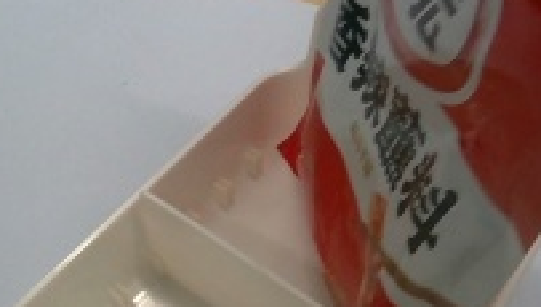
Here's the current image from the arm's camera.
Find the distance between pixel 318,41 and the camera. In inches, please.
It's roughly 10.4 inches from the lens.
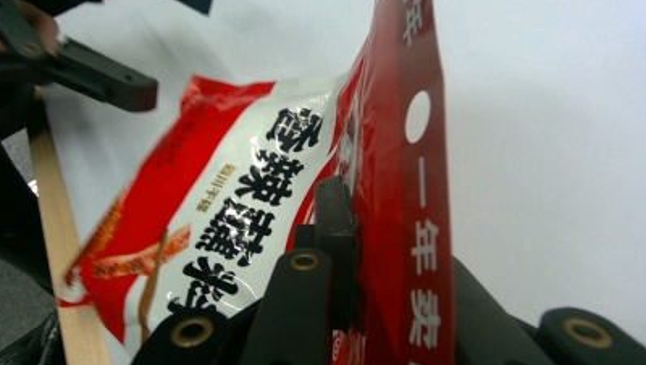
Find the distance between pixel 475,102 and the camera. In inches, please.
It's roughly 7.7 inches from the lens.
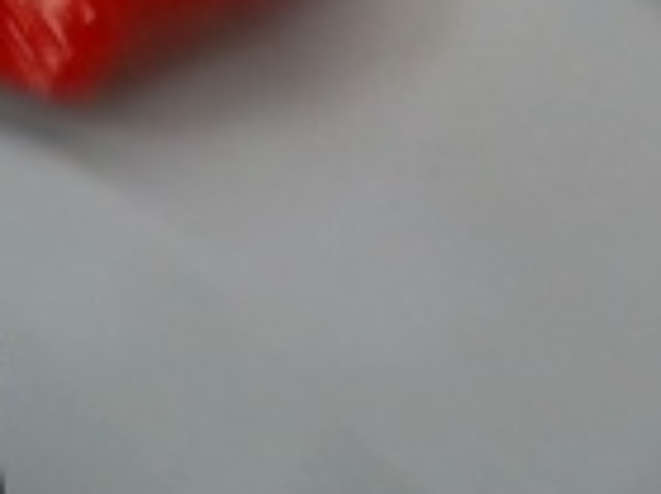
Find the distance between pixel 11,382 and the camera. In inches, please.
It's roughly 5.3 inches from the lens.
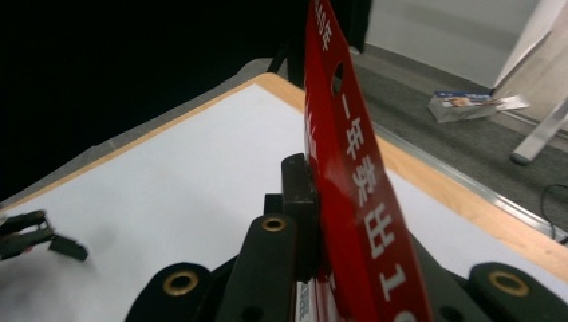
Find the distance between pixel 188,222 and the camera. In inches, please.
It's roughly 14.9 inches from the lens.
